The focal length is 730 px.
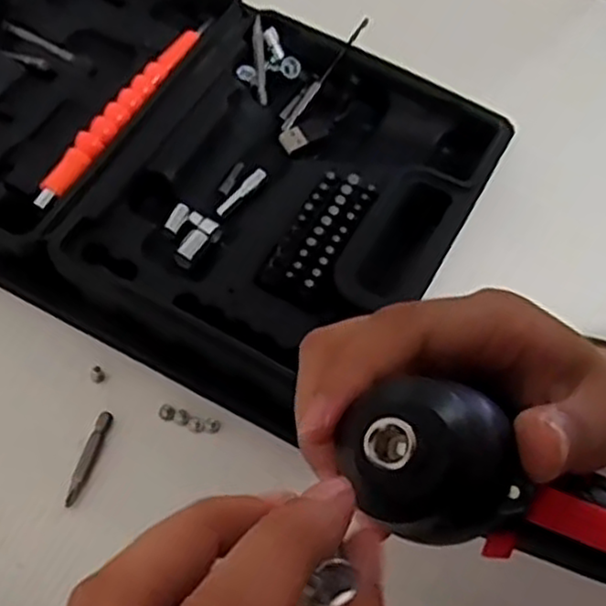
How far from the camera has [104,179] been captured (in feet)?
1.238

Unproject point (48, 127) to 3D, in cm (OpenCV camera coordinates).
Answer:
(-13.9, -9.3, 41.0)

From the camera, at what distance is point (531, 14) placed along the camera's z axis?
597 millimetres

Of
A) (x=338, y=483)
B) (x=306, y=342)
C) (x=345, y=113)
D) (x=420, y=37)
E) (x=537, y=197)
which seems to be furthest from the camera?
(x=537, y=197)

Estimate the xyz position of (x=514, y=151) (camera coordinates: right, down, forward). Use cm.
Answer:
(20.4, -14.2, 76.3)

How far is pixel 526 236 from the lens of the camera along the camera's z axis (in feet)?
2.793

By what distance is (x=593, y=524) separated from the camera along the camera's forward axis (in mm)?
225

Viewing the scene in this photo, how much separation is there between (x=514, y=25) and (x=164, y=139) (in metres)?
0.342

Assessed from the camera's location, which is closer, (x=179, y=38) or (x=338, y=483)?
(x=338, y=483)

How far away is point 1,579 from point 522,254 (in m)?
0.711

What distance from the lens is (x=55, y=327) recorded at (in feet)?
1.200

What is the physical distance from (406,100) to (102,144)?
0.169 m

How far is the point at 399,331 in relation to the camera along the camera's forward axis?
193 mm

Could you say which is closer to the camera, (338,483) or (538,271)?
(338,483)

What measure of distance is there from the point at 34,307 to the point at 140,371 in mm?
66

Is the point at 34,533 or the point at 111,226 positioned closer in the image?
the point at 34,533

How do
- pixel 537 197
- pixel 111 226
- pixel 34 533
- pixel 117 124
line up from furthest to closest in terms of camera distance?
pixel 537 197, pixel 117 124, pixel 111 226, pixel 34 533

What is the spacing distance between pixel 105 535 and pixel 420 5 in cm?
49.4

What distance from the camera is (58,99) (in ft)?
1.372

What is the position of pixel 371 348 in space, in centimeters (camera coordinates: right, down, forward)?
(1.7, 1.3, 19.0)

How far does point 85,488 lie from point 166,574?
0.673 ft

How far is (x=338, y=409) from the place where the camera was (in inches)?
6.99

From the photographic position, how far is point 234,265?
36.8 cm
